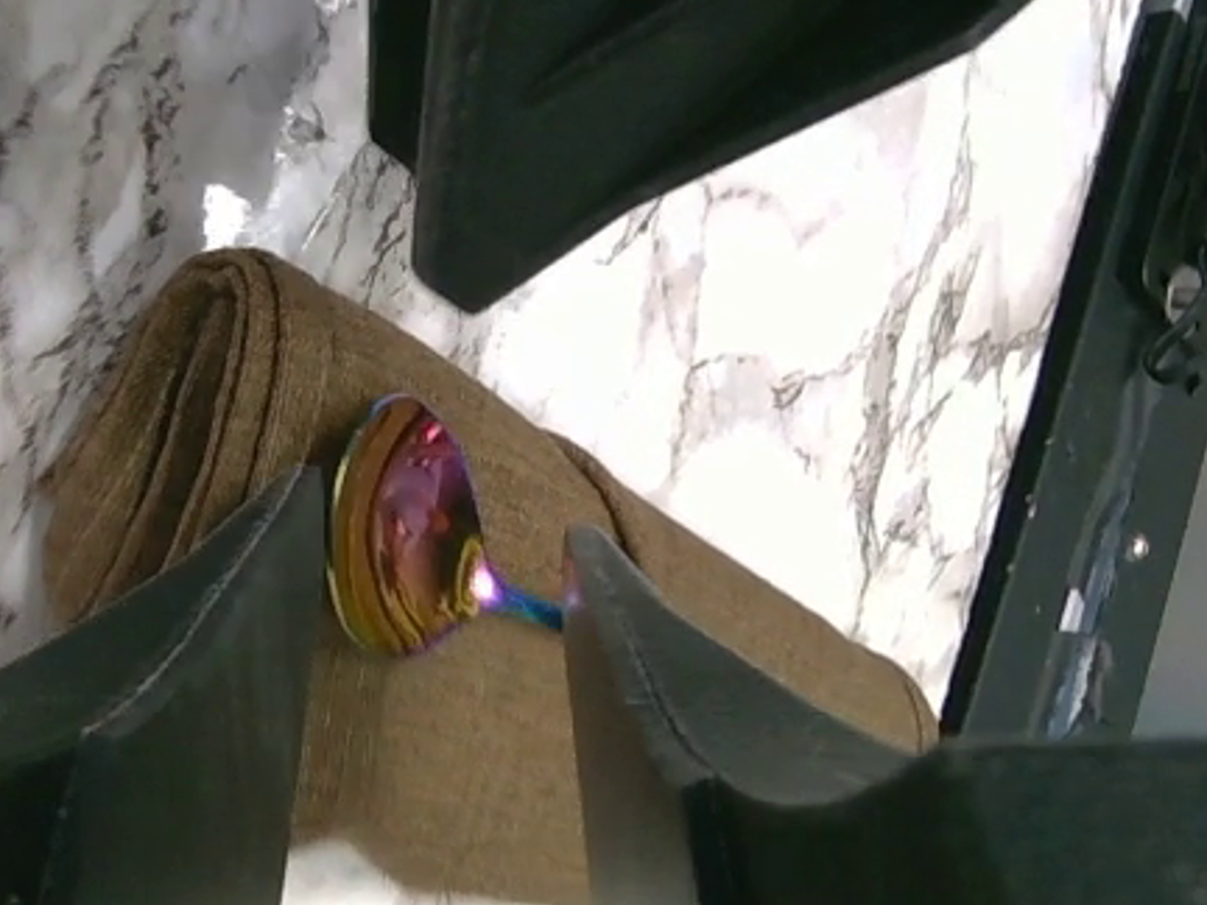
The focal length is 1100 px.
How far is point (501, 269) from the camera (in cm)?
14.4
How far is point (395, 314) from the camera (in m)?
0.213
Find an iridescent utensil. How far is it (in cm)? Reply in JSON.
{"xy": [409, 574], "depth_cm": 17.6}
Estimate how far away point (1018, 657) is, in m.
0.384
